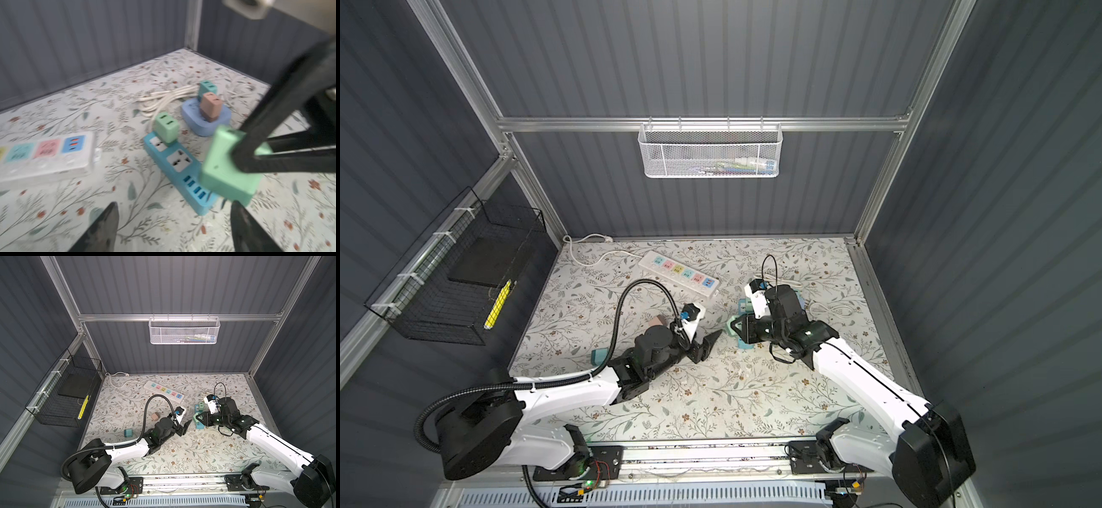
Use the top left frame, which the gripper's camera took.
Looking down the gripper's axis, the fingertips are behind the white power strip located at (15, 163) by 147 millimetres.
The approach depth from the fingertips to the blue power strip located at (180, 171) is about 141 millimetres.
Relative to the end effector, the blue power strip located at (180, 171) falls on the right.
